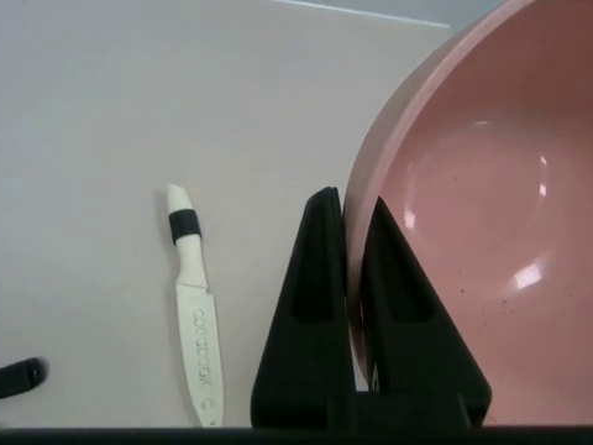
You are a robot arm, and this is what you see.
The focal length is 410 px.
the white knife at (192,314) observed depth - 291 millimetres
measured distance the point at (159,153) to the pink bowl at (541,211) - 331 millimetres
farther item, the point at (551,120) vs the point at (159,153) - the point at (159,153)
